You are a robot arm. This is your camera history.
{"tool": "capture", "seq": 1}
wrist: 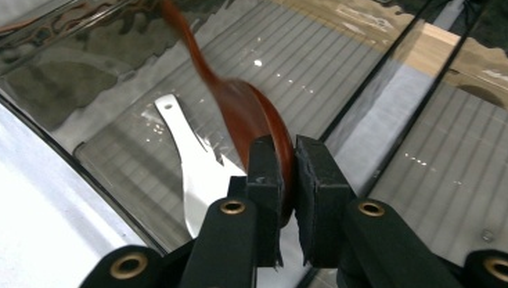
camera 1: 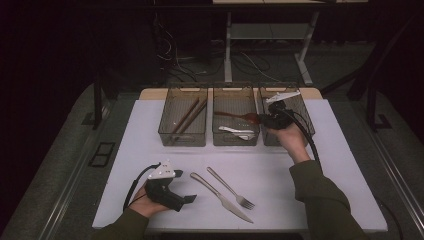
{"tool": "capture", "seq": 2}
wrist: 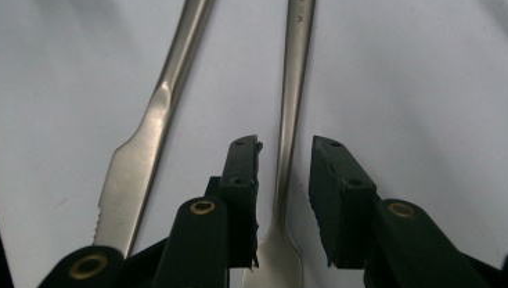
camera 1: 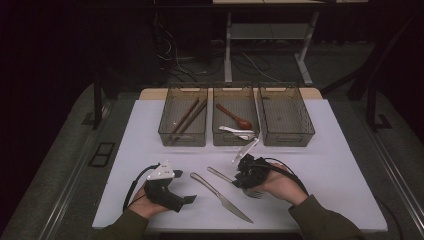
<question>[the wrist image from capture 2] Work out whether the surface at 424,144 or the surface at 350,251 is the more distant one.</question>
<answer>the surface at 424,144</answer>
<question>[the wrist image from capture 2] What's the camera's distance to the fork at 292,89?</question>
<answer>Somewhere near 13.3cm.</answer>
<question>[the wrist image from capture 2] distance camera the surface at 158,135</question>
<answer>Depth: 13.3cm.</answer>
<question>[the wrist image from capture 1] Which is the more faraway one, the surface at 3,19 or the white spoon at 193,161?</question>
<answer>The surface at 3,19 is further.</answer>
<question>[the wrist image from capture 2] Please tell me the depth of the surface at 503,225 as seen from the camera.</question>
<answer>Somewhere near 11.6cm.</answer>
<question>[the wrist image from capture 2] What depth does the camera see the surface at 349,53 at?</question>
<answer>Roughly 13.3cm from the viewpoint.</answer>
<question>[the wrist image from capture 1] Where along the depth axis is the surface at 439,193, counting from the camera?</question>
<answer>I'd estimate 19.5cm.</answer>
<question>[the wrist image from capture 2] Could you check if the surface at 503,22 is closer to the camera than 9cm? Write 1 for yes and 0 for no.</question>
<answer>0</answer>
